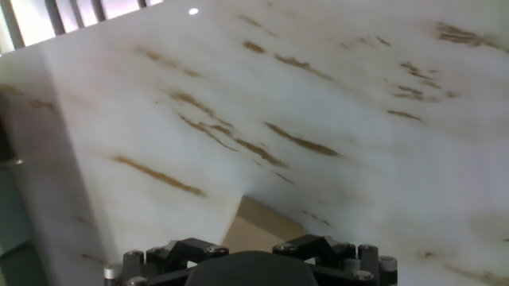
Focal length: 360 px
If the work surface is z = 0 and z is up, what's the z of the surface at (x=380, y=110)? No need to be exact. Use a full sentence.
Relative to the work surface, the height of the surface at (x=380, y=110) is 0.00 metres.
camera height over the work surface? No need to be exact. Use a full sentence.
The lens's height over the work surface is 0.31 metres.
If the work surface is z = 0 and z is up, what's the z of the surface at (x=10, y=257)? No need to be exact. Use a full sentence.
Measured up from the work surface, the surface at (x=10, y=257) is at 0.03 metres.
